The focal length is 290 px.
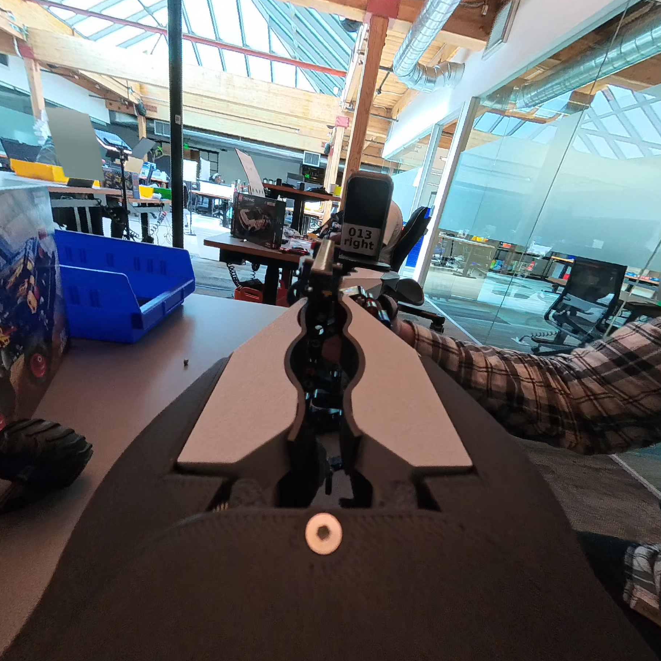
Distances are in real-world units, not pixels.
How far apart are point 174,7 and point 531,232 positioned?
10.724 feet

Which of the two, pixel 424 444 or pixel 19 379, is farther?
pixel 19 379

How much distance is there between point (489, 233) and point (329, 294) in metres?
4.041

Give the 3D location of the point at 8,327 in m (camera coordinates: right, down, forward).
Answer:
(-0.248, -0.002, 0.223)

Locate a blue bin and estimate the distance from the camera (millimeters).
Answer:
[127, 282], 359 millimeters

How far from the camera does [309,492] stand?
0.243 m

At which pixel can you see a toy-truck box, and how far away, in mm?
(10,282), 226 mm

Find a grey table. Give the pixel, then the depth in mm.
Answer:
(134, 366), 359 mm

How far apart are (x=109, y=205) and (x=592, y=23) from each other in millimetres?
3886

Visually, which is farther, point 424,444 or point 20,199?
point 20,199

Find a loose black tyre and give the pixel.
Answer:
[36,453]

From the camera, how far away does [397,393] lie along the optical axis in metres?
0.082

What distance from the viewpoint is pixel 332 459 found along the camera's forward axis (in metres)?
0.282

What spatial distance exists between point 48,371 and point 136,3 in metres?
7.480

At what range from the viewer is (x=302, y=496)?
0.780 ft

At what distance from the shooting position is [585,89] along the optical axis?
9.135 ft

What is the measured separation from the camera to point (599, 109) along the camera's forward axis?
257.1cm

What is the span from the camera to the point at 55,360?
1.039 feet

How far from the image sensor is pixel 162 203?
3.172m

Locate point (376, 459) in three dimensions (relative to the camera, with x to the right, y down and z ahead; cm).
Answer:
(1.1, 3.0, 6.7)

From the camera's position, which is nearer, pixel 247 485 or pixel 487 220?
pixel 247 485
